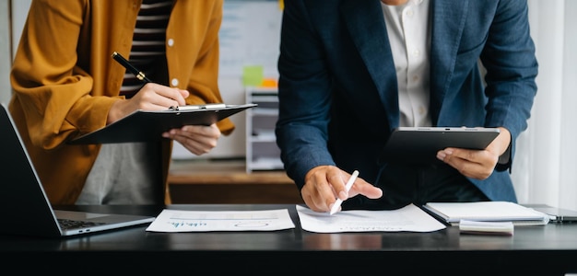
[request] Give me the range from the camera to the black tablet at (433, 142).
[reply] ~1.57m
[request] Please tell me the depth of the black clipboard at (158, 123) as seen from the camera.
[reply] ~1.63m
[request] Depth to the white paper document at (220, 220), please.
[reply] ~1.53m
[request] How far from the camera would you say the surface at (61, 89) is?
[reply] ~1.74m
